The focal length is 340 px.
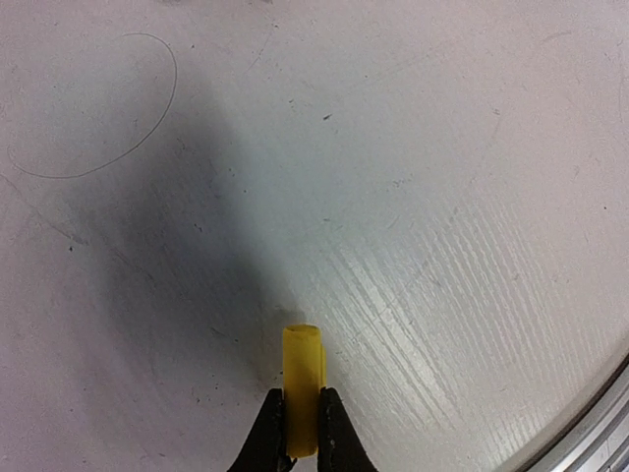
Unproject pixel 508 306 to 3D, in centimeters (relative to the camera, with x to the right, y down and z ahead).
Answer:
(7.9, 3.0, 11.3)

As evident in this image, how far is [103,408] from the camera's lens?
0.103 meters

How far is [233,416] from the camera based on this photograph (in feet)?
0.348

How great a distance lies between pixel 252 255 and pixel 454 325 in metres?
0.077

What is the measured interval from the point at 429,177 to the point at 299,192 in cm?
4.7

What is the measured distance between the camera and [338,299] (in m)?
0.110

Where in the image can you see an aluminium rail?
[600,424]

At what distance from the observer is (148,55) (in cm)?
11.1

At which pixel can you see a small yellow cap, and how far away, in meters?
(303, 354), 0.089 meters

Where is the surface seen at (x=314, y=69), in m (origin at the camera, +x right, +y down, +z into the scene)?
(0.003, -0.059, 0.113)

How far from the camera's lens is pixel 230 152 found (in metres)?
0.111

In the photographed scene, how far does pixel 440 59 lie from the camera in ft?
0.381

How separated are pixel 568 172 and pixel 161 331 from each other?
180mm

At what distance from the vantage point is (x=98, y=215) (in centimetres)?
10.7

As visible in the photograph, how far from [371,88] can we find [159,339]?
0.118m

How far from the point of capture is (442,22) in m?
0.117
